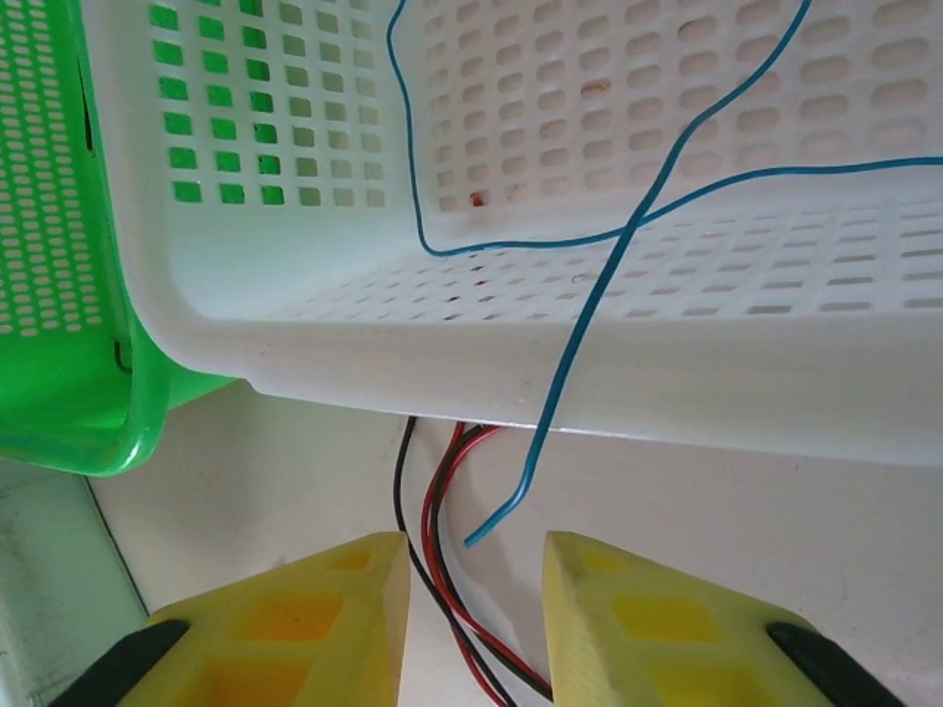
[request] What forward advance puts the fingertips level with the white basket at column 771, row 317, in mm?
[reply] ~9 mm
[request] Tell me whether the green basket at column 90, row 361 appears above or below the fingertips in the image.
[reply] above
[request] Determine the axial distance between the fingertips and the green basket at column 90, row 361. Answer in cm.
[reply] ~27 cm
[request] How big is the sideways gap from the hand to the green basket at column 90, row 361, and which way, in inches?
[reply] left: 10 in
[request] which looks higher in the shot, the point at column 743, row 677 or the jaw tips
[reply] the jaw tips
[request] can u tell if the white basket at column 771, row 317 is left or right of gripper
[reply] right
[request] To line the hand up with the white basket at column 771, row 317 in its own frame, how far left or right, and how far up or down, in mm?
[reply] right: 43 mm; up: 39 mm
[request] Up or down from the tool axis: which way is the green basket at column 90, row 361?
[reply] down
